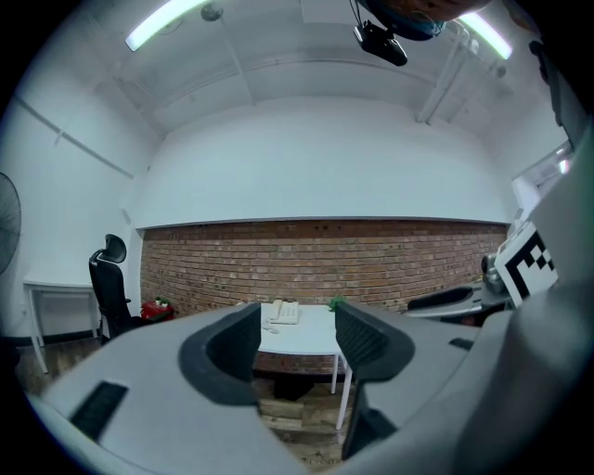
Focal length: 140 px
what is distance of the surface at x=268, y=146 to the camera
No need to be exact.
~1189 mm

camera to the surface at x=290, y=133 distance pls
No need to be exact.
~1201 mm

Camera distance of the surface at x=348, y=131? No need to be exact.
~1155 mm

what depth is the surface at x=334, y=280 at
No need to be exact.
~1033 mm

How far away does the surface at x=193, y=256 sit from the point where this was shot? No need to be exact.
~1191 mm

